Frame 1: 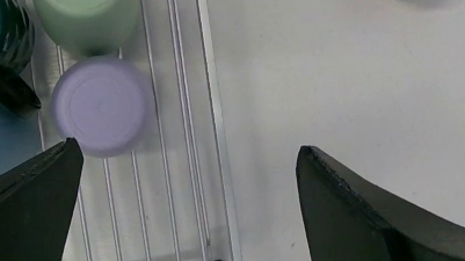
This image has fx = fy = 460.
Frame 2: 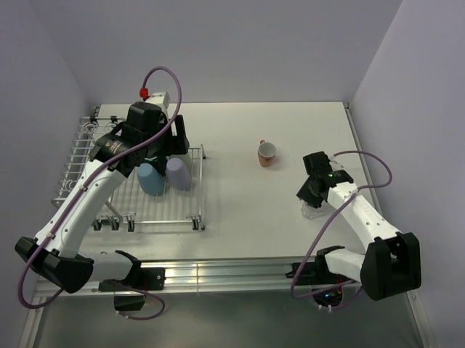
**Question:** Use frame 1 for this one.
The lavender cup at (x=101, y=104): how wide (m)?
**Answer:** 0.057 m

